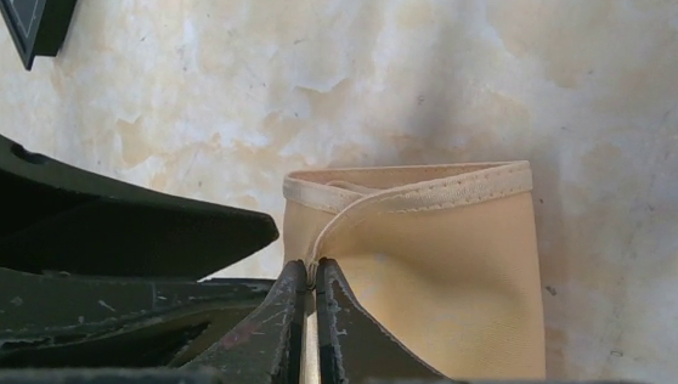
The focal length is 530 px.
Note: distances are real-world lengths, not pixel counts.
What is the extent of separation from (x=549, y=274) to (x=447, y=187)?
1.68 inches

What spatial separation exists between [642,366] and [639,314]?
1.3 centimetres

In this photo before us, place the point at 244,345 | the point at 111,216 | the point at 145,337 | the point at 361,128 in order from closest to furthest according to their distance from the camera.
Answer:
the point at 244,345 → the point at 145,337 → the point at 111,216 → the point at 361,128

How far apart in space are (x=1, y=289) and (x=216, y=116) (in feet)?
0.51

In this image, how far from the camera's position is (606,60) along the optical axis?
13.5 cm

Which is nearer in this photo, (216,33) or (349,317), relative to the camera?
(349,317)

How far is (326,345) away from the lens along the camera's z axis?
8.7 cm

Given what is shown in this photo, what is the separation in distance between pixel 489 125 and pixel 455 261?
4.4 cm

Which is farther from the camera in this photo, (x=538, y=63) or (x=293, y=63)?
(x=293, y=63)

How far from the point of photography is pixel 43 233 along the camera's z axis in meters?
0.14

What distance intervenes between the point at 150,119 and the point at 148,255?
0.468ft

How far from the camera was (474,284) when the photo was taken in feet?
0.46

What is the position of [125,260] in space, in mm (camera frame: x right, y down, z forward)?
(-65, 21, 158)

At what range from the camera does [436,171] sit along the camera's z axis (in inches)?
6.03

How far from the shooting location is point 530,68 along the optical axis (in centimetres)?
14.8

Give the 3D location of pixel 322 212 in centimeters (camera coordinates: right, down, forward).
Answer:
(-0.5, 0.6, 14.7)

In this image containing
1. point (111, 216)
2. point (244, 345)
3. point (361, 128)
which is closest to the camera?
point (244, 345)

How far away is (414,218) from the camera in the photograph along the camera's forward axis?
13.6cm

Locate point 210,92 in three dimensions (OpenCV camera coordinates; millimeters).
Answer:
(-60, -46, 246)

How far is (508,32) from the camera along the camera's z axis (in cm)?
15.1

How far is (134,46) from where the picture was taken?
288mm

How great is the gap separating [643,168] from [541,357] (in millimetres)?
57

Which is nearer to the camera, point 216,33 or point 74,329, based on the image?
point 74,329
